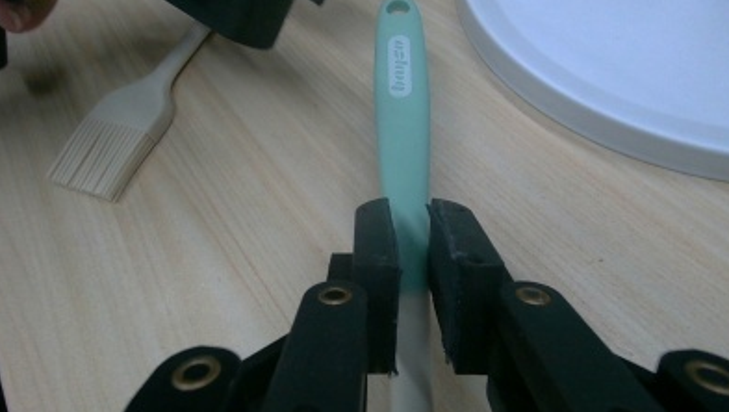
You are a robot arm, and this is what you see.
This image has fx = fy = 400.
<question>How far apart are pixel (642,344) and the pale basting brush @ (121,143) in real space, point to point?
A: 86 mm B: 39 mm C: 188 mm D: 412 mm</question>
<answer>C</answer>
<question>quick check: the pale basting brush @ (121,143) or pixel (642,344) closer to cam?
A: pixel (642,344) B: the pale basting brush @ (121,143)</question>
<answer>A</answer>
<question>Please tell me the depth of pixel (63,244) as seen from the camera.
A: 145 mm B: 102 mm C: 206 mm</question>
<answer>A</answer>
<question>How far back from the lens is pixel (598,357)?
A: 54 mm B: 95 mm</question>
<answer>A</answer>
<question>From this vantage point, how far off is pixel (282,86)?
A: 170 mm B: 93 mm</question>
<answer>A</answer>
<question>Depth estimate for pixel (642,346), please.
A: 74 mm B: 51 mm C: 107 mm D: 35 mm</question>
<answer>C</answer>
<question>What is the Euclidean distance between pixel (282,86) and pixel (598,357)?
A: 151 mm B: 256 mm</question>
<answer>A</answer>
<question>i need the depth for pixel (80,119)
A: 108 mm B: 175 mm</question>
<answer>B</answer>
